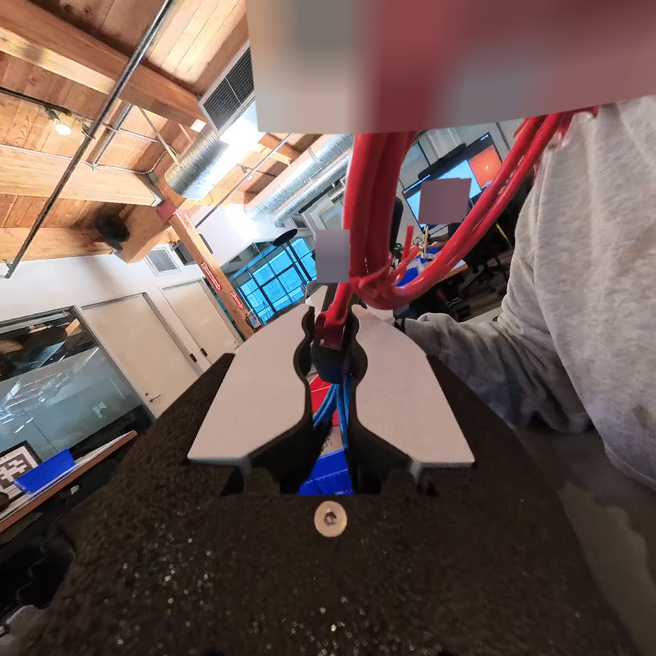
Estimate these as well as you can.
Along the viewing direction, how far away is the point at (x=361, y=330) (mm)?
106

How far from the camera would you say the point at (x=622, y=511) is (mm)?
225

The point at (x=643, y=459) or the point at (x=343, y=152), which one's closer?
point at (x=643, y=459)

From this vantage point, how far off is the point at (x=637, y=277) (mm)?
185

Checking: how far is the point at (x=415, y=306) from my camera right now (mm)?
2070

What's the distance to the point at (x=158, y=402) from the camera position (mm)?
3876

